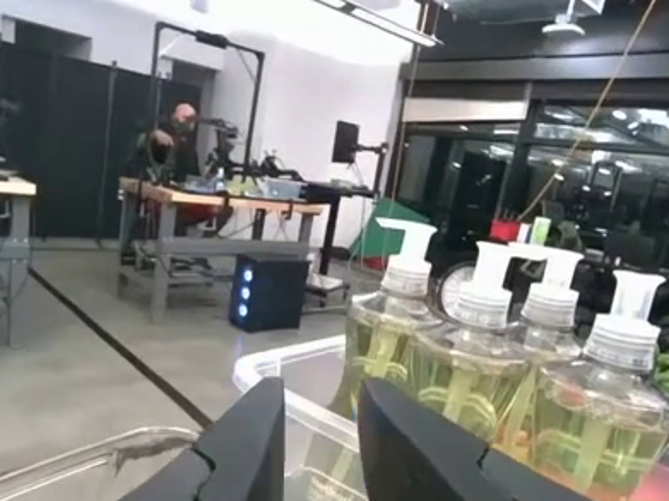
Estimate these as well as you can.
[request] How far away is the bottle seen at [606, 421] from the hand's fingertips?
a: 0.12 m
b: 0.30 m
c: 0.19 m
d: 0.08 m
[reply] c
